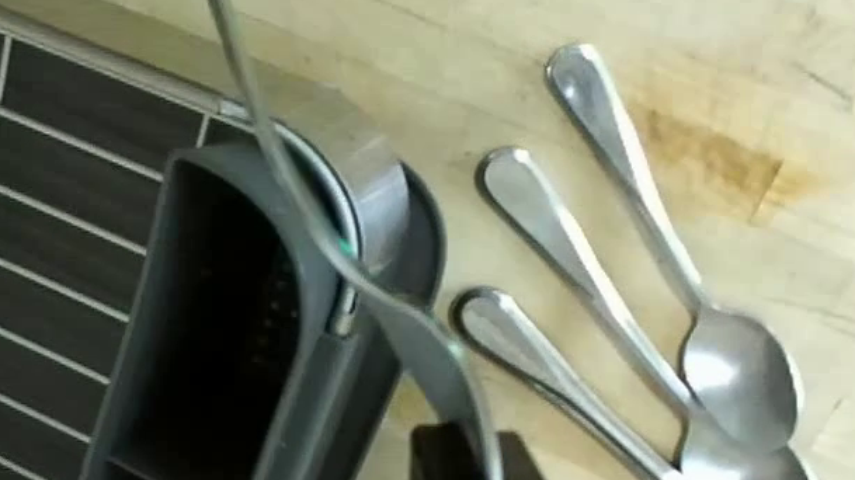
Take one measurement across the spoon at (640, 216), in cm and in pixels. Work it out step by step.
Physical size: about 16.8 cm
Endpoints: (546, 67), (784, 443)
Size in the image = sqrt((784 - 546)^2 + (443 - 67)^2) = 445 px
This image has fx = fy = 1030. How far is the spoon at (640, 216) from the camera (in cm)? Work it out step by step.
Depth = focal length * physical size / size in the image = 1030 * 16.8 / 445 = 38.9 cm
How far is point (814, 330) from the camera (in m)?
0.381
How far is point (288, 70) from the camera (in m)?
0.412
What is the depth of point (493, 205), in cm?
40.4
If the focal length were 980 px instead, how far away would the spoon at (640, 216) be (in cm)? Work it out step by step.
Depth = focal length * physical size / size in the image = 980 * 16.8 / 445 = 37.0 cm
